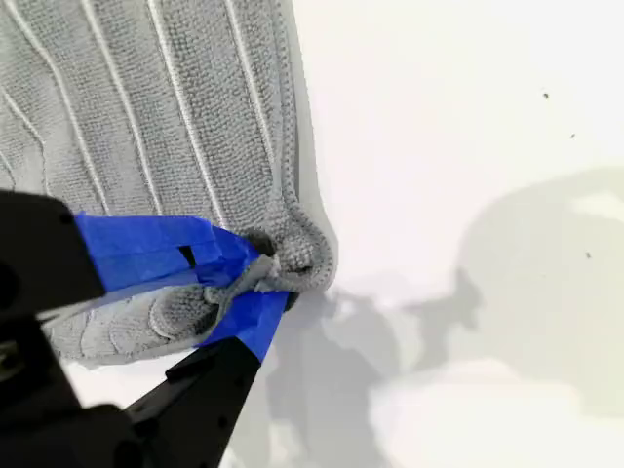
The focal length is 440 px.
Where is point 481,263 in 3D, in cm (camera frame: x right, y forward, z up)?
(4.4, 11.9, -0.8)

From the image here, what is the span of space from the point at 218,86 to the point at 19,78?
8.8 cm

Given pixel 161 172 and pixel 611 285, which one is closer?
pixel 611 285

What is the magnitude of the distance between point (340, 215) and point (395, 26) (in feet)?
0.172

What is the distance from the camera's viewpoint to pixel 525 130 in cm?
10.5

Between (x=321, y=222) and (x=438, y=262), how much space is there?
37 mm

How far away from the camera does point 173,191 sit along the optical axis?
0.515ft

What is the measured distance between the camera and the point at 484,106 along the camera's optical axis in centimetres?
10.7

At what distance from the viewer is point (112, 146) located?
163 millimetres

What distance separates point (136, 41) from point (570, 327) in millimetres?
157

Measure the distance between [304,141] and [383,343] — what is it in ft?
0.220

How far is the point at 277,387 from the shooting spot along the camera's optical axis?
0.161 metres

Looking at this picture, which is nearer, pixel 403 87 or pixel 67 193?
pixel 403 87

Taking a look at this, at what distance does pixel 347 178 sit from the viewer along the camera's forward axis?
12.8 cm

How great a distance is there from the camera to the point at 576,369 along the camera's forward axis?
116 mm

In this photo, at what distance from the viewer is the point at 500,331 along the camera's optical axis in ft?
0.399

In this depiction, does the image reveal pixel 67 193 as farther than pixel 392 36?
Yes

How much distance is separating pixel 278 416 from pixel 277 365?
2.2cm

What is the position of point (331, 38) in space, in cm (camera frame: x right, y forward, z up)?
(0.4, 11.8, 5.2)

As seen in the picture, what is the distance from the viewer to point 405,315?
132 mm

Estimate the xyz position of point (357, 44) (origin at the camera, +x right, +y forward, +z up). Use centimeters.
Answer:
(1.1, 11.5, 4.9)
